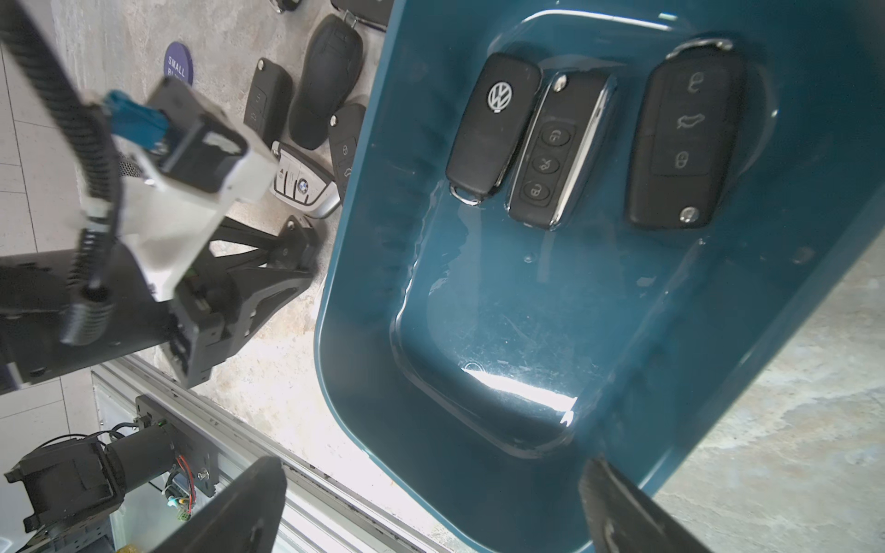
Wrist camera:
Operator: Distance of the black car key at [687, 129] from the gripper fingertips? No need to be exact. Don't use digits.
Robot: sixteen centimetres
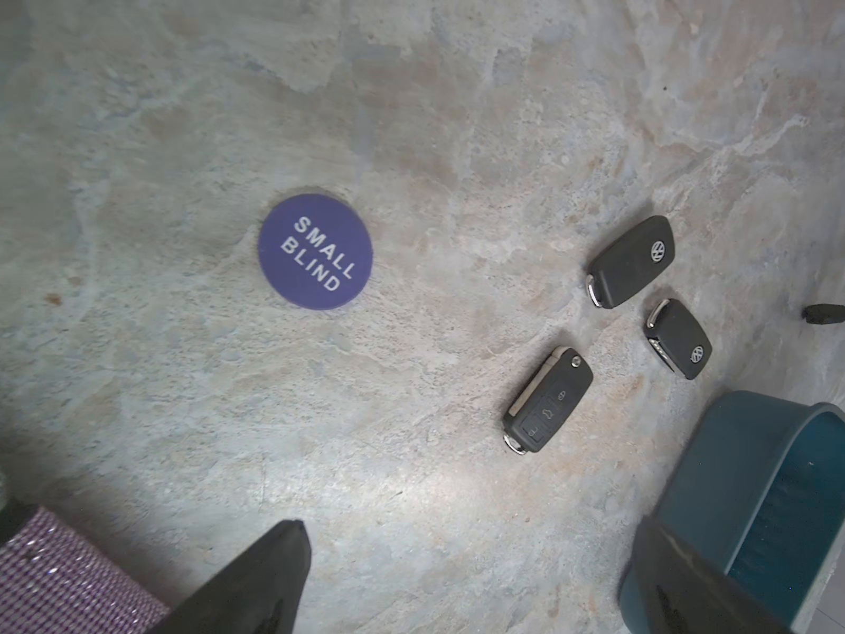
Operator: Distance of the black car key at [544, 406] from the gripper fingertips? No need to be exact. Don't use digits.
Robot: twelve centimetres
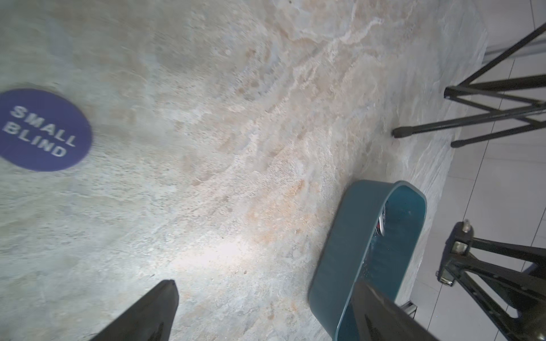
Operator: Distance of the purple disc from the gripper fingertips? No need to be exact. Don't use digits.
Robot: sixteen centimetres
